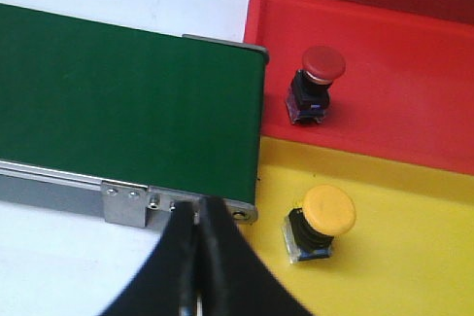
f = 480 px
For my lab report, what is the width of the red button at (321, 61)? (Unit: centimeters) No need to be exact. roughly 4 cm
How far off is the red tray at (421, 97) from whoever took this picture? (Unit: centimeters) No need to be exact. roughly 50 cm
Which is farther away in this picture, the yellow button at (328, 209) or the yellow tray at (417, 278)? the yellow tray
